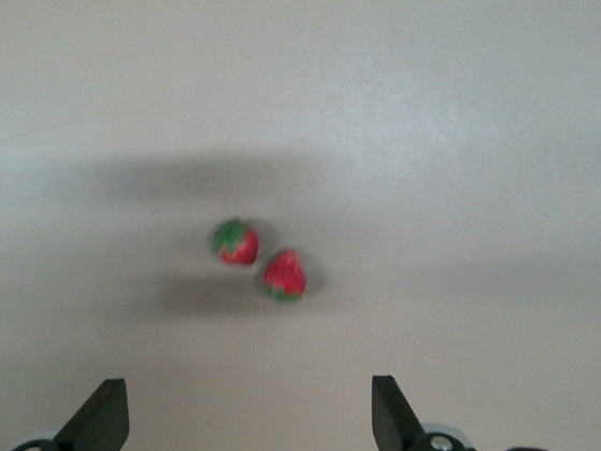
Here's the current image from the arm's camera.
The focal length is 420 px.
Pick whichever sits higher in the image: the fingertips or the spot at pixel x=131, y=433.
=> The fingertips.
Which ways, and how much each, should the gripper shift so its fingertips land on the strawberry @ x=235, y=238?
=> Left by 2 centimetres, up by 4 centimetres, forward by 12 centimetres.
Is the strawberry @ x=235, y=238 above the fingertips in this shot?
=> Yes.
